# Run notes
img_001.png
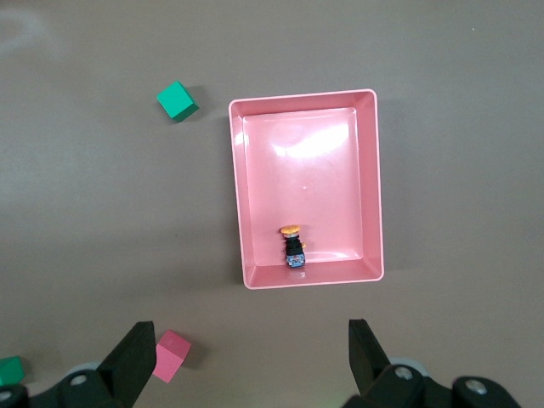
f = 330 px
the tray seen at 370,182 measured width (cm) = 24.8
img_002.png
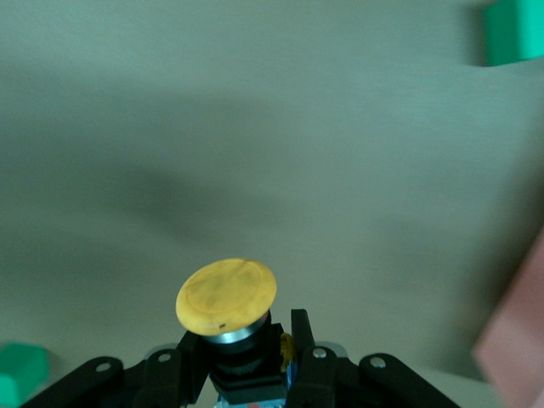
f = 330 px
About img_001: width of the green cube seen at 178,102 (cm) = 5.4
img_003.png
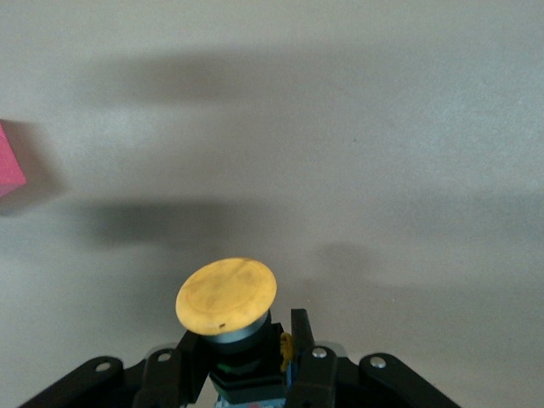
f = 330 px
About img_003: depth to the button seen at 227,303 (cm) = 12.1
